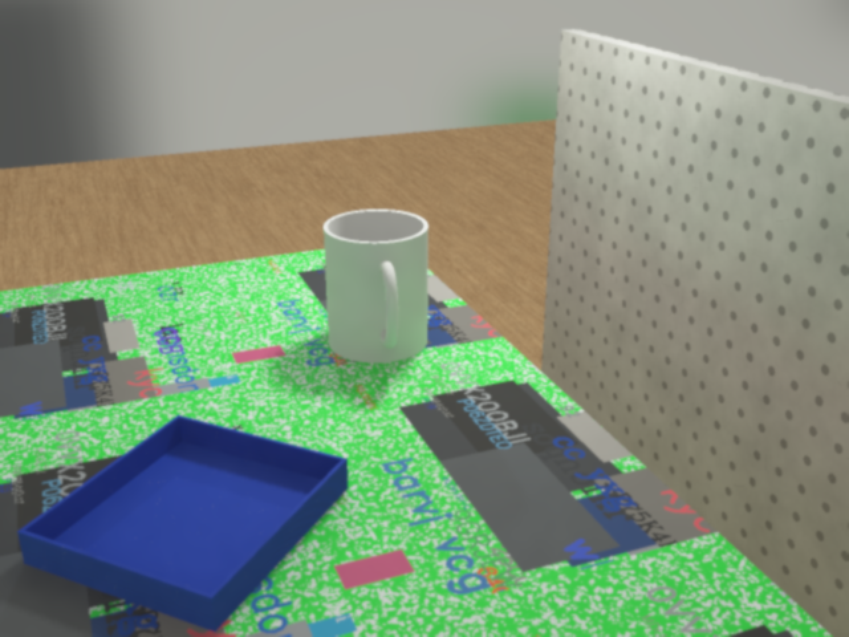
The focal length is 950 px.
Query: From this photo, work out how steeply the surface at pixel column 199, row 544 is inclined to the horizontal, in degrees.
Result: 0
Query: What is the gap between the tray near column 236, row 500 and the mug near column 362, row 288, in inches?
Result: 5.9
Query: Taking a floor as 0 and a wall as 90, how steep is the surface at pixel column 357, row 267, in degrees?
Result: 90
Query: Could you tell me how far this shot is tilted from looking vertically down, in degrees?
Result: 66
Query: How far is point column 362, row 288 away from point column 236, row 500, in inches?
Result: 9.0
